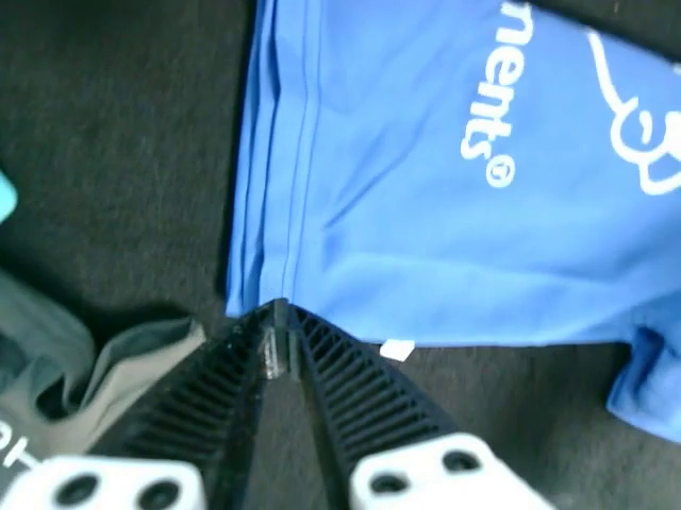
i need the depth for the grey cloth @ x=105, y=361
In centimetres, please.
21
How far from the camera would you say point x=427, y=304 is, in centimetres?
24
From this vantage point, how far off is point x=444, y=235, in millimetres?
229
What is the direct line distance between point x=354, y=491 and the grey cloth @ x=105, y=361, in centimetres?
18
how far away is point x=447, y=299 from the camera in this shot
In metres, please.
0.24
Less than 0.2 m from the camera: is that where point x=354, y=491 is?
Yes
